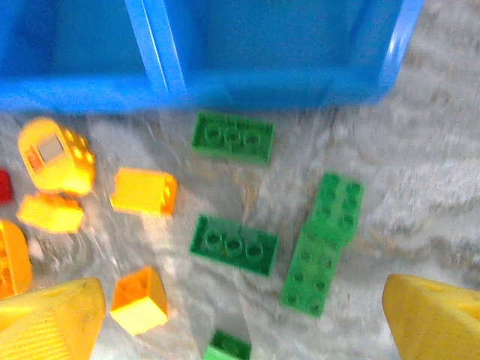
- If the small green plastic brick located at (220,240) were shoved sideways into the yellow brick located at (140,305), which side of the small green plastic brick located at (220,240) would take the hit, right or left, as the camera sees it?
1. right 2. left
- 2
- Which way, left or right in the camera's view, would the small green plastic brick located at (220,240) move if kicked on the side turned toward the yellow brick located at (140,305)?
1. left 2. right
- 2
